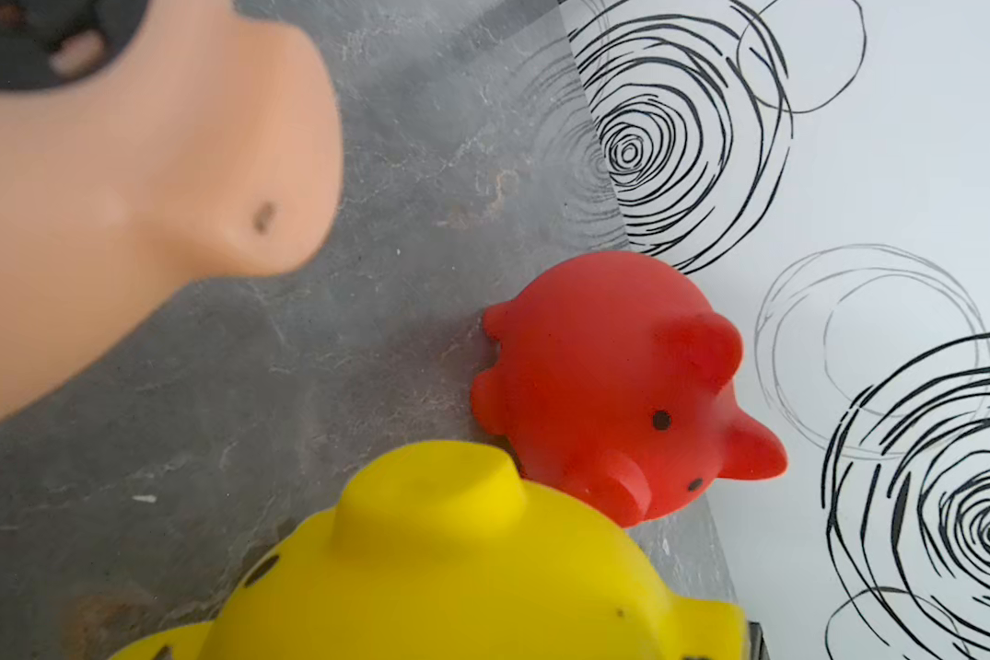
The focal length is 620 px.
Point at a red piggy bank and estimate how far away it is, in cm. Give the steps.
Pixel: (605, 394)
Endpoints: (498, 435), (741, 341)
Span in the image = √((741 - 498)² + (435 - 341)²) = 261 px
Physical span ≈ 10.3 cm
Depth = focal length × physical span / span in the image = 620 × 10.3 / 261 = 24.5 cm
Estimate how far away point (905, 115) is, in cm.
59.8
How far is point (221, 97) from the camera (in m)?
0.063
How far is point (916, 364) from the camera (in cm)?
59.6
